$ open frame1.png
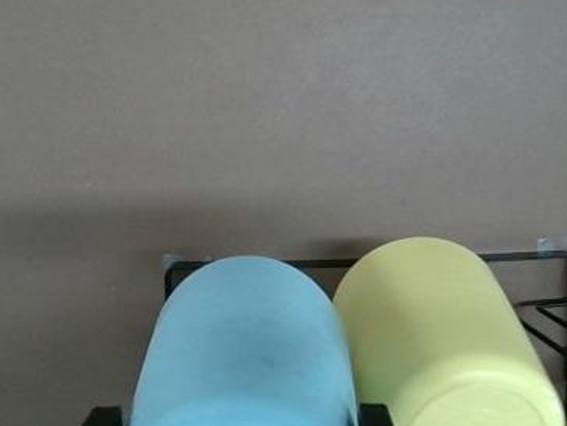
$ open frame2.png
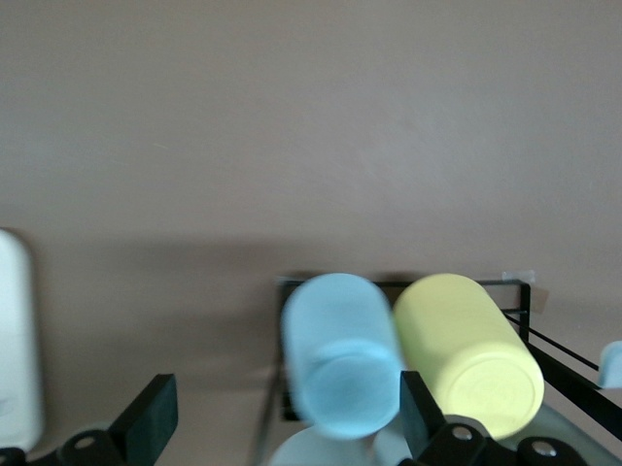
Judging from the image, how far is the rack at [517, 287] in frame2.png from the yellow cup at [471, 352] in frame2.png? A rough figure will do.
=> 210 millimetres
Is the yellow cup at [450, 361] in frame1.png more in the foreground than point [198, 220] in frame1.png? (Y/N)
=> Y
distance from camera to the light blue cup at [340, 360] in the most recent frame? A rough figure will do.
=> 191 millimetres
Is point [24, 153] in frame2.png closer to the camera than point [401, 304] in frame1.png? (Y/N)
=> N
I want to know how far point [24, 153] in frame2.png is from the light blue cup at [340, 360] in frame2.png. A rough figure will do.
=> 334 millimetres
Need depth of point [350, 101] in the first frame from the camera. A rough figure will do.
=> 329 millimetres
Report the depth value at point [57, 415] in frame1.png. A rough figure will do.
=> 347 millimetres
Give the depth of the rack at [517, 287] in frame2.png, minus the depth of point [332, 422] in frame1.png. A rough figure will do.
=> 218 millimetres
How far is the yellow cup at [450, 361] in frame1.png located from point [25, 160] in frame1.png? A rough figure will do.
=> 251 millimetres
